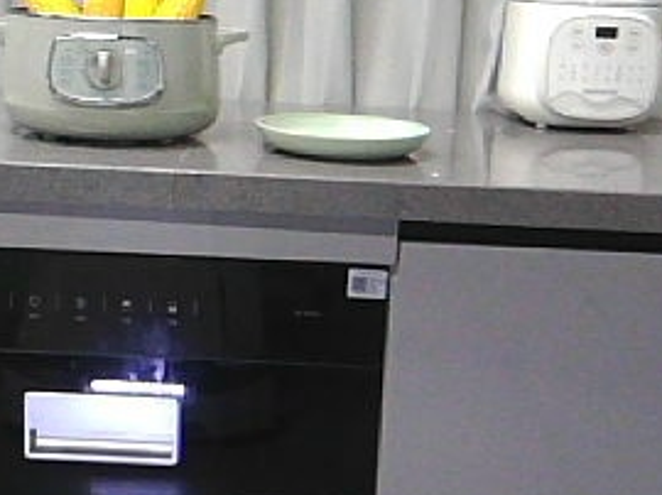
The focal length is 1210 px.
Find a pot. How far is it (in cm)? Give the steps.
Pixel: (111, 79)
Edges: (107, 141), (111, 18)
Size in pixels = √((111 - 107)² + (141 - 18)²) = 123 px
Actual size ≈ 12.9 cm
Distance from the camera = focal length × actual size / size in pixels = 1210 × 12.9 / 123 = 126.9 cm
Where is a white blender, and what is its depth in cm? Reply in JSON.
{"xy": [584, 11], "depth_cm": 158.4}
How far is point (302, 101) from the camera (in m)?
1.835
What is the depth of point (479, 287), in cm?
124.2
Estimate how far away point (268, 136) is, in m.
1.323
